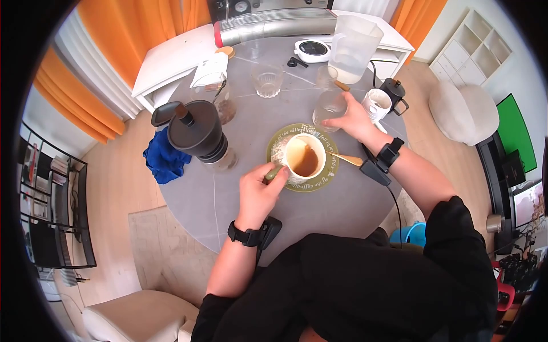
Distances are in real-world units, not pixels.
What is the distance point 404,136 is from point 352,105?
0.808 feet

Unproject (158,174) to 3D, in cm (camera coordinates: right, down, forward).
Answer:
(-33.2, -0.2, 36.3)

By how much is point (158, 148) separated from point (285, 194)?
0.329 m

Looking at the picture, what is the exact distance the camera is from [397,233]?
2.845 feet

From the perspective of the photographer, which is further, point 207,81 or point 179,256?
point 179,256

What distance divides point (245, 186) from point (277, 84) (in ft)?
1.042

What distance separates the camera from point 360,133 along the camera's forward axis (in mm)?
329

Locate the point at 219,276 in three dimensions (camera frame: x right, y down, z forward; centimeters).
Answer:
(-13.6, 20.0, 29.0)

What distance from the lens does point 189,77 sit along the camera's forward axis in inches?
18.93

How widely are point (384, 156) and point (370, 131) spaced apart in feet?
0.185

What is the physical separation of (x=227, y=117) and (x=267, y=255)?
346 millimetres

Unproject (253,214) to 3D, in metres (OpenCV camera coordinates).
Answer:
(-0.058, 0.064, 0.285)

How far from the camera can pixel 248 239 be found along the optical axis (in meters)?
0.286

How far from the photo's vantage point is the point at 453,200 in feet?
0.710

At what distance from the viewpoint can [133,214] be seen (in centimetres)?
91.5

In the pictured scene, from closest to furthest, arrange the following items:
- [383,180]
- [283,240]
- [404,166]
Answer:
[404,166]
[383,180]
[283,240]

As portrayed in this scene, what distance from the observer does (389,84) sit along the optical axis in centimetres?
38.2

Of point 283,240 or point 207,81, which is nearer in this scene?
point 283,240

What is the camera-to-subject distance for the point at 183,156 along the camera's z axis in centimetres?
39.0

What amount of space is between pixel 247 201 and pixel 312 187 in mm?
149

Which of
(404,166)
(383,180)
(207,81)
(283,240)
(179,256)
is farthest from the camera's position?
(179,256)

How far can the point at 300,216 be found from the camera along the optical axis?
1.247 feet
